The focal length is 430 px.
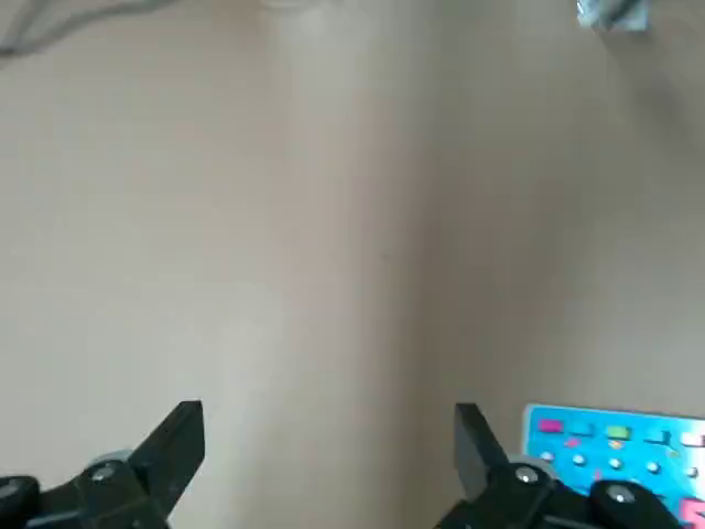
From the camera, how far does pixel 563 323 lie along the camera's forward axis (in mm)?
455

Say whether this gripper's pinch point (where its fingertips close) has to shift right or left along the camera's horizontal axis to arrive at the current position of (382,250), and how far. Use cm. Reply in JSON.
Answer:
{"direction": "right", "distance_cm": 3.9}

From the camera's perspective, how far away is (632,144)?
17.94 inches

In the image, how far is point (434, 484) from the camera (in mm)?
457

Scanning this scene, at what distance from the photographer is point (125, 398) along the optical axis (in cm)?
47.7

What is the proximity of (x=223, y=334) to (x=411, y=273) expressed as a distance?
219mm

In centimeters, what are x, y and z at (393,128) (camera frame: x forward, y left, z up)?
(47.1, -4.3, 15.7)

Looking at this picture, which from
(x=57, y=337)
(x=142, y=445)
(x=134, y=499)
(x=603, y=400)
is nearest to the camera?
(x=134, y=499)

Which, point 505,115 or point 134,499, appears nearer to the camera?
point 134,499

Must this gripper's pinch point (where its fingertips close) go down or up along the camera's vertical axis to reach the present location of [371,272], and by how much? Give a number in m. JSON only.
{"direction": "up", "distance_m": 0.048}

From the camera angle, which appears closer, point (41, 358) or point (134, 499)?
point (134, 499)

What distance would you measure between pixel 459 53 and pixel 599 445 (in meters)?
0.45

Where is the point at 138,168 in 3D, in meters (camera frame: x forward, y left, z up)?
(0.484, 0.246, 0.117)

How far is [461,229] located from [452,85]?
0.16 metres

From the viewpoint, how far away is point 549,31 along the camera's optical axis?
18.25 inches

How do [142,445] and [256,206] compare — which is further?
[256,206]

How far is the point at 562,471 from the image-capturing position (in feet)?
1.47

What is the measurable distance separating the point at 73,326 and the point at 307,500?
1.079 ft

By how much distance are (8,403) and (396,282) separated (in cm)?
46.2

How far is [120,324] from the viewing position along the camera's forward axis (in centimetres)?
48.1

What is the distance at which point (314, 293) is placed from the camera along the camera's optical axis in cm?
47.2

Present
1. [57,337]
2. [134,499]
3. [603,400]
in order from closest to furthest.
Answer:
[134,499] < [603,400] < [57,337]

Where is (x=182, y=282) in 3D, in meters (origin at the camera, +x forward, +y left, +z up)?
(0.479, 0.193, -0.013)

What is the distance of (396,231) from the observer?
1.538ft

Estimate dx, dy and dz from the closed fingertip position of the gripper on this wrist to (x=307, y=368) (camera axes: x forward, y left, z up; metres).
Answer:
(0.313, 0.043, -0.057)

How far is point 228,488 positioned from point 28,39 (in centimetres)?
56.3

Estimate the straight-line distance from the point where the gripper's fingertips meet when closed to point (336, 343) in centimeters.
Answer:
31.4
